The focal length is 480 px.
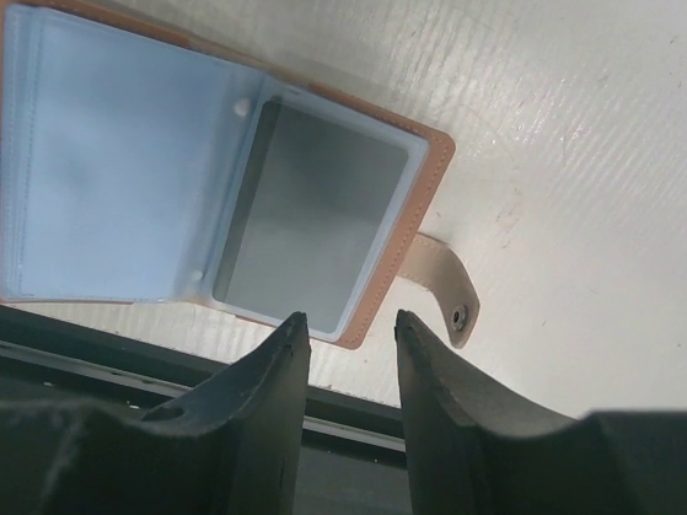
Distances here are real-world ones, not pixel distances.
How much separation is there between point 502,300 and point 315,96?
0.122 metres

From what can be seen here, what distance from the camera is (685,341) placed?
23.4 centimetres

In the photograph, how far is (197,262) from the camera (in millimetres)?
197

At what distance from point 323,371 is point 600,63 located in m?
0.176

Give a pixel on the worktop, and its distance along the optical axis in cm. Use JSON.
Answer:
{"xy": [575, 111], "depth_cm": 17.9}

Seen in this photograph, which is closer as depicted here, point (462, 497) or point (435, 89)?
point (462, 497)

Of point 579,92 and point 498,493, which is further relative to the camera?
point 579,92

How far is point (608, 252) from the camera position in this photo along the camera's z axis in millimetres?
208

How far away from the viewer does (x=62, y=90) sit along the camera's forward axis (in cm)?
14.4

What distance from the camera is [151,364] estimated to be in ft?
0.761

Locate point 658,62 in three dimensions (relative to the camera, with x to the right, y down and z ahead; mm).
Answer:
(115, -72, 172)

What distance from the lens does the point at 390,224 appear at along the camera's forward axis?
7.61 inches

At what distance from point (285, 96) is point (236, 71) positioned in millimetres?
18

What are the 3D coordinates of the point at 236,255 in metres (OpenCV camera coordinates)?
(-0.044, -0.001, 0.198)

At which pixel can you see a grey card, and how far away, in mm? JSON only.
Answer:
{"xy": [312, 216], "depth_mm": 190}

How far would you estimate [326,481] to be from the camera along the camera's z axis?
26.7 centimetres

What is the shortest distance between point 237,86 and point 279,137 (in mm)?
22

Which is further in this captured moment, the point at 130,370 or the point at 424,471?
the point at 130,370

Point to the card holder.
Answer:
(122, 172)

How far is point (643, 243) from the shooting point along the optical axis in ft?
0.679
